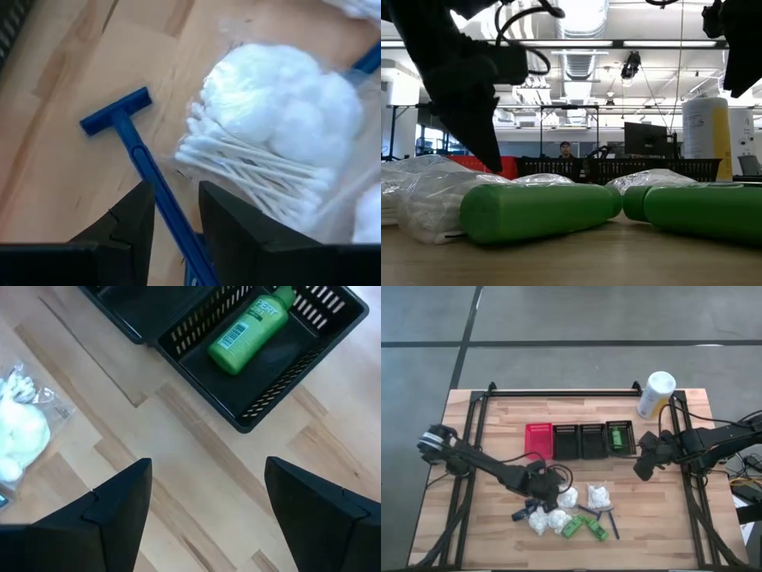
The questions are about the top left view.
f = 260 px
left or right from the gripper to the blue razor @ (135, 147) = left
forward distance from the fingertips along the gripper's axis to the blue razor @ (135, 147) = 2.6 centimetres
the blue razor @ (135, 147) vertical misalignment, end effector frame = up by 1.0 centimetres
